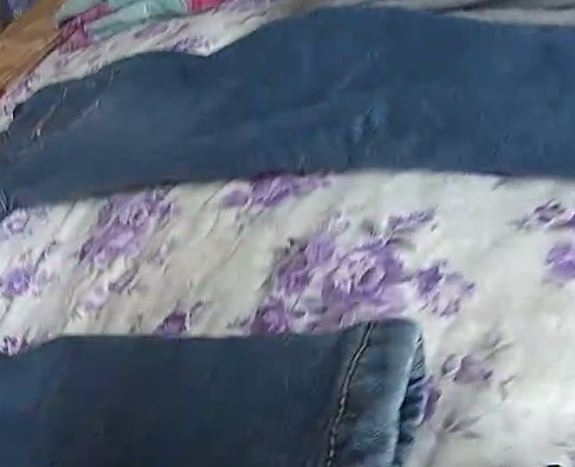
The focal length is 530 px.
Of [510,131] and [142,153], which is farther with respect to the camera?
[142,153]

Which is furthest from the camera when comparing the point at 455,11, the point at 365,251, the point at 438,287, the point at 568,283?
the point at 455,11

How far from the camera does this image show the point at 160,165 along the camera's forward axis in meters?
0.301

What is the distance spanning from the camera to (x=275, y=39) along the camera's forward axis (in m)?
0.289

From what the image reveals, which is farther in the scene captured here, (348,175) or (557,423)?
(348,175)

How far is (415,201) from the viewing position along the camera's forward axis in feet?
0.674

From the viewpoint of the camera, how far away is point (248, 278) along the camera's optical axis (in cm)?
21.5

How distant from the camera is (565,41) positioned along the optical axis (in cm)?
23.0

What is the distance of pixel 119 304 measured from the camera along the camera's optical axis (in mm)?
243

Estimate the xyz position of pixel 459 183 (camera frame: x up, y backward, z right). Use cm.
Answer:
(2.1, -20.3, 6.7)

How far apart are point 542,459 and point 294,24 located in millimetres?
254

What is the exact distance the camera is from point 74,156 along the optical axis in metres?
0.339

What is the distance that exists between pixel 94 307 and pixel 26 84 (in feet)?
2.057

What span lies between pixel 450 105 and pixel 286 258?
0.099 meters

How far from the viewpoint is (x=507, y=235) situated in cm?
17.3

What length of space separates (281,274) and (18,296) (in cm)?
18.7

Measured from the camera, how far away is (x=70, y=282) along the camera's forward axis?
281 millimetres

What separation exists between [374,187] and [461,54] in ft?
0.276

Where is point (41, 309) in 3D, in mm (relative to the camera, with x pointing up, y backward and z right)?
(-37, -275, -138)

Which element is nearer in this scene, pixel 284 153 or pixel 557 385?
pixel 557 385

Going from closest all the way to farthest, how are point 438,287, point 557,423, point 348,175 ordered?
point 557,423, point 438,287, point 348,175

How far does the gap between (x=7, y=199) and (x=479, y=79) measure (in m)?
0.330

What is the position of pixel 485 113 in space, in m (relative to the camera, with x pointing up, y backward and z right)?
(0.054, -0.214, 0.083)
